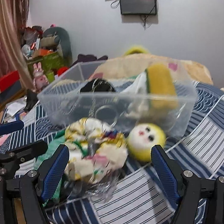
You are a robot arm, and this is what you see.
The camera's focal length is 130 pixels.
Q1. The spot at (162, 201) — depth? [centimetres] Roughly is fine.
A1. Around 11cm.

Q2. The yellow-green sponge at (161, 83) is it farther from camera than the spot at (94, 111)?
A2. No.

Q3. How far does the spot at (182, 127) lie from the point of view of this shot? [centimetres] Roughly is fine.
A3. Around 17cm.

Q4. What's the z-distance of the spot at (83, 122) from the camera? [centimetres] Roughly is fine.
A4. Around 17cm.

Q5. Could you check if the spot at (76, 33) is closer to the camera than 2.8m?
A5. Yes.

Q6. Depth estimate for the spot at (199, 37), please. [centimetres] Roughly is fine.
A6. Around 106cm.

